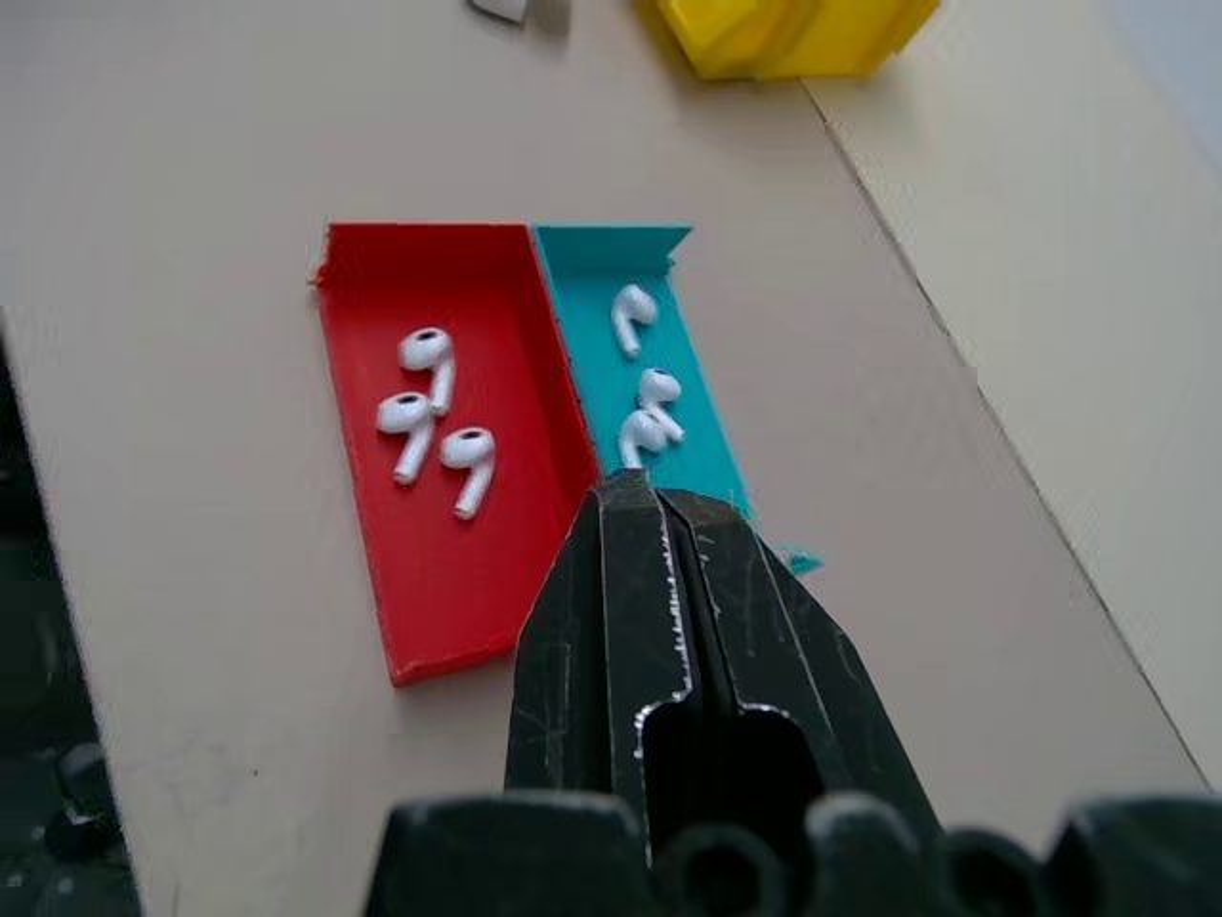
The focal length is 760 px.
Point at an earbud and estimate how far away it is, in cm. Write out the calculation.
Position in the image: (468, 447)
Edges: (468, 428), (468, 518)
Span in pixels = 518 - 428 = 90 px
Actual span ≈ 3.1 cm
Distance from the camera = focal length · actual span / span in pixels = 760 · 3.1 / 90 = 26.2 cm
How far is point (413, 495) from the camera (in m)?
0.252
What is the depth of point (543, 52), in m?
0.367
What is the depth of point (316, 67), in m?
0.314
